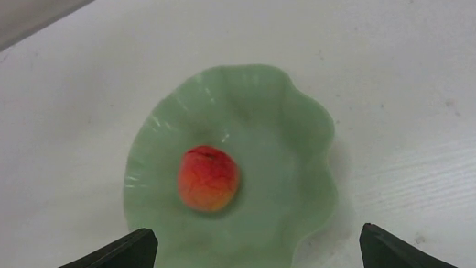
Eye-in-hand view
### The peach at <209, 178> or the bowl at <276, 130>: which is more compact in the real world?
the peach

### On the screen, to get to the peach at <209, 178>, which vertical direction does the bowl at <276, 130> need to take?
down

